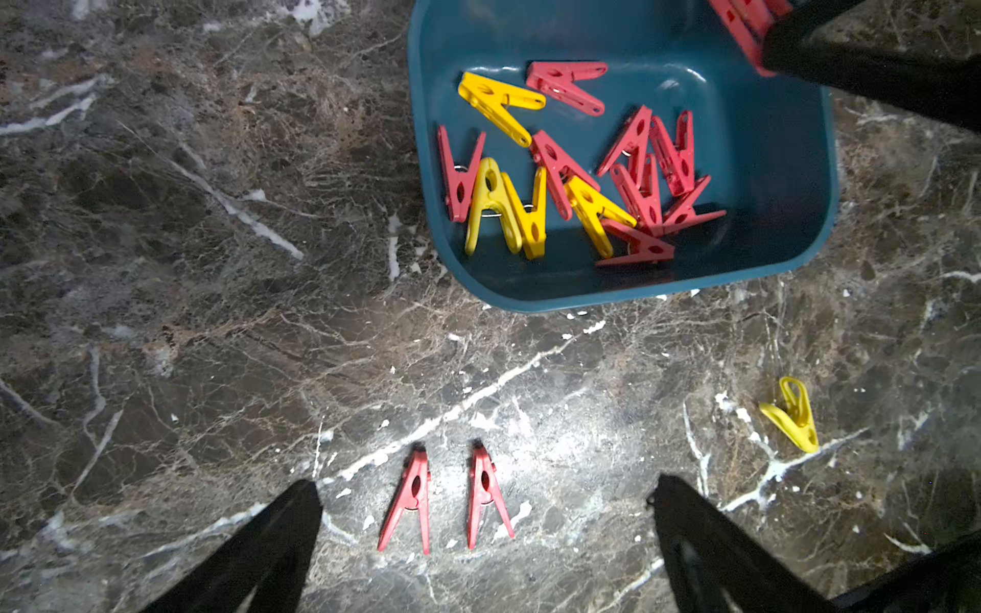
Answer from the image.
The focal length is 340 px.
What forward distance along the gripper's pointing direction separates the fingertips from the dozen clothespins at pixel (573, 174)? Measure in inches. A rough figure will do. About 7 in
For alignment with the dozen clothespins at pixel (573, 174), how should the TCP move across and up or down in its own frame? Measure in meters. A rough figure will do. 0.06 m right, then 0.05 m up
